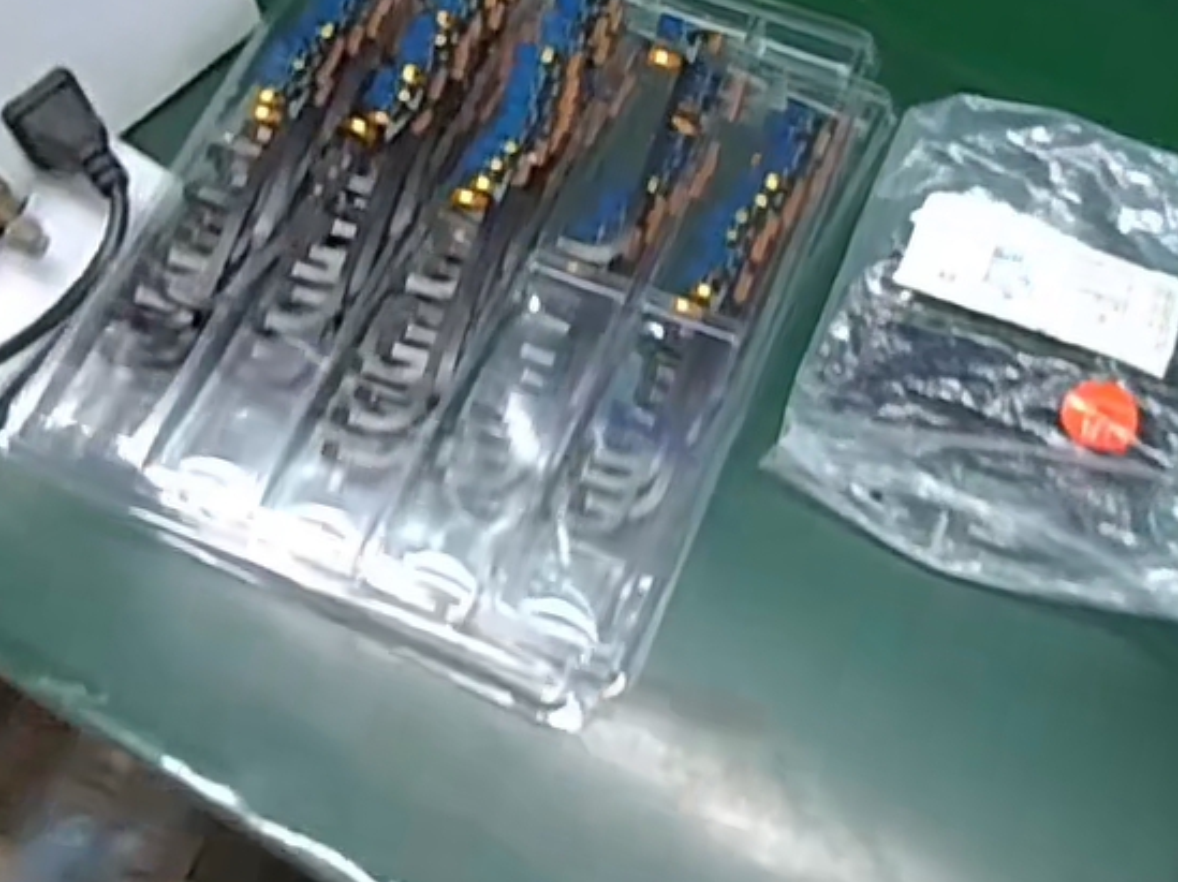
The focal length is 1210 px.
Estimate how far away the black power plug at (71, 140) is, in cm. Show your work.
Opposite edges: (37, 81), (110, 198)
Real size ≈ 4.9 cm
Size in the image = √((110 - 37)² + (198 - 81)²) = 138 px
Distance = focal length · real size / size in the image = 1210 · 4.9 / 138 = 43.0 cm
